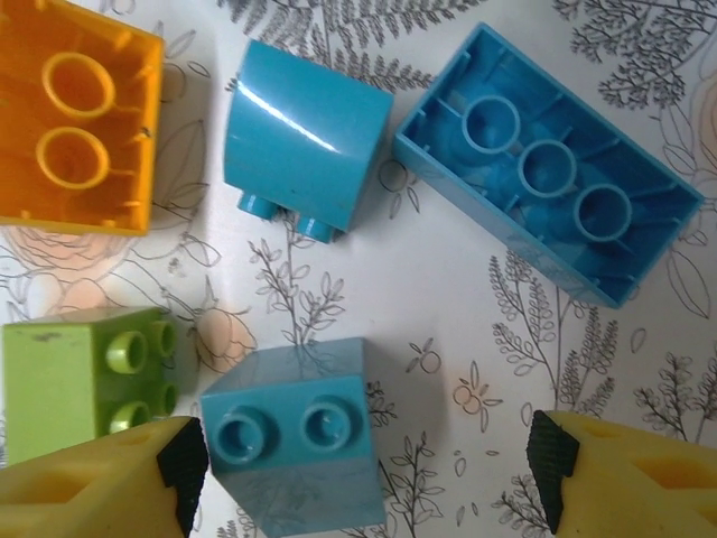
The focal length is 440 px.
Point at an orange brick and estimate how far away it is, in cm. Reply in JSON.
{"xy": [73, 135], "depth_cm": 9.4}
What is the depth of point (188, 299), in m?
0.12
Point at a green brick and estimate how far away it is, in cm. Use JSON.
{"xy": [78, 376], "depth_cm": 9.0}
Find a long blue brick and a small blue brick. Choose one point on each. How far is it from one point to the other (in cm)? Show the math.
Long blue brick: at (549, 168), depth ≈ 10.1 cm
Small blue brick: at (297, 448), depth ≈ 8.2 cm
Offset in the image plane ≈ 8.0 cm
Depth offset = 10.1 - 8.2 = 1.9 cm
Total distance = √(offset in the image plane² + depth offset²) = √(8.0² + 1.9²) = 8.2 cm
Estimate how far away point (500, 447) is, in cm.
12.1
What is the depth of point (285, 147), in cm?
9.3
